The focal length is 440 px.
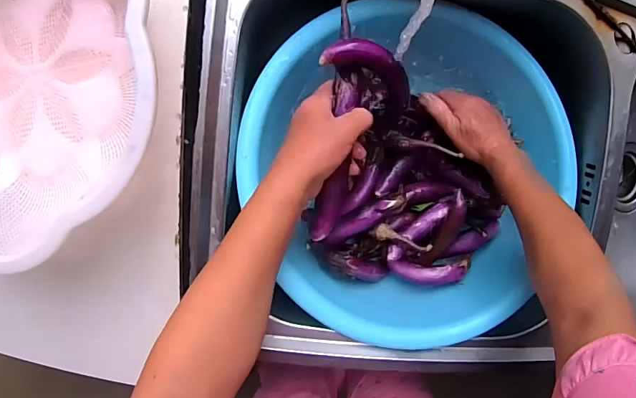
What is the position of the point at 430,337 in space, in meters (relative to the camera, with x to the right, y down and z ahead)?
(0.118, 0.143, 0.431)

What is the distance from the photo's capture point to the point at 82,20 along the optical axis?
1.057ft

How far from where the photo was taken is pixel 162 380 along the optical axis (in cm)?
27.2

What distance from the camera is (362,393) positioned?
0.583 metres

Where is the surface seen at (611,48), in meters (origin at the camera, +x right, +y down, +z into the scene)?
(0.313, -0.157, 0.370)

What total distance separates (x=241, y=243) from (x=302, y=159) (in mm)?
85

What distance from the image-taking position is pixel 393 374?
590mm

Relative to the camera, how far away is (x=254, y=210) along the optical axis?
0.337m

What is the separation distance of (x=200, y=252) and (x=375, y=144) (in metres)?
0.225

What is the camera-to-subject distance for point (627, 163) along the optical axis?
0.588m

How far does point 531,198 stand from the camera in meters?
0.373

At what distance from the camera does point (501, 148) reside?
0.423m

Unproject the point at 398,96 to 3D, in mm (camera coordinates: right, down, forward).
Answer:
(79, -99, 417)

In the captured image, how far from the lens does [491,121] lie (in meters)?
0.450

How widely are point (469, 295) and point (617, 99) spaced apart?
275 millimetres
